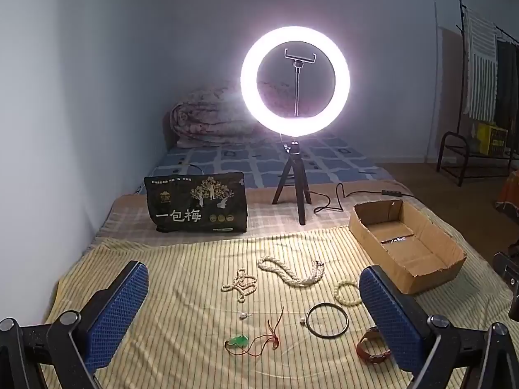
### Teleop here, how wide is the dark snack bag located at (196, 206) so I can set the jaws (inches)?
5.4 in

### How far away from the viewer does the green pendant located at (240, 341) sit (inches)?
13.1 in

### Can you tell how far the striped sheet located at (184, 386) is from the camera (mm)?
263 mm

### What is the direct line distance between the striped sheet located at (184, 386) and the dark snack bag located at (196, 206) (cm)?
39.8 cm

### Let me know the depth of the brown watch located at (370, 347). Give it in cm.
30.2 cm

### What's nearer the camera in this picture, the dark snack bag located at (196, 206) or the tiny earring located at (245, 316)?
the tiny earring

